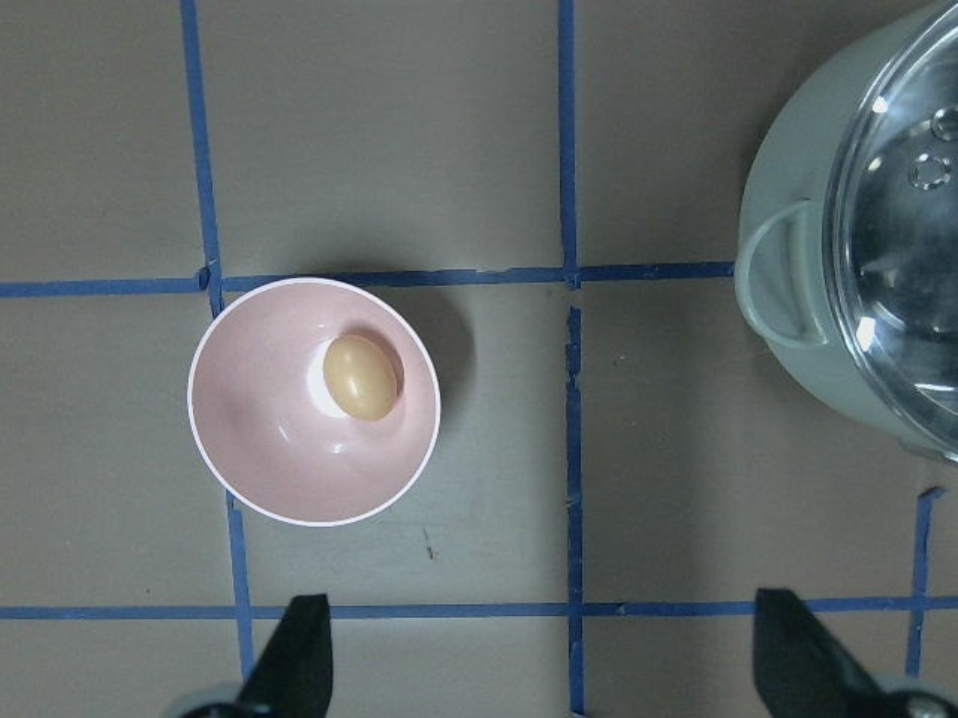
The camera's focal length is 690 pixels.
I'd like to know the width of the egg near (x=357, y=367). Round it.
About 4 cm, judging by the image.
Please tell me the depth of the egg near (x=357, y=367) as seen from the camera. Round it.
Estimated at 44 cm.
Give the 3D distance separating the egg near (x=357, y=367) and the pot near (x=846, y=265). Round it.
roughly 28 cm
